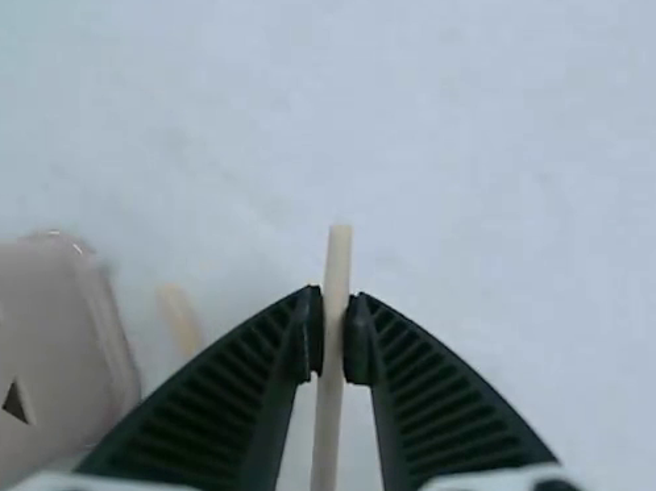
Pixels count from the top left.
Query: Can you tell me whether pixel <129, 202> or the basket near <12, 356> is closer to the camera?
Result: the basket near <12, 356>
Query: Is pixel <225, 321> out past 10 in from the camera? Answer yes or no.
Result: no
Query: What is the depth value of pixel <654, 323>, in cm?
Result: 16.1 cm
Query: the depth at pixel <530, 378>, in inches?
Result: 6.6 in
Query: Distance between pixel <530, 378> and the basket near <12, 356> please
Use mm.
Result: 144 mm
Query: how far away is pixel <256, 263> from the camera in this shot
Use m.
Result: 0.187 m
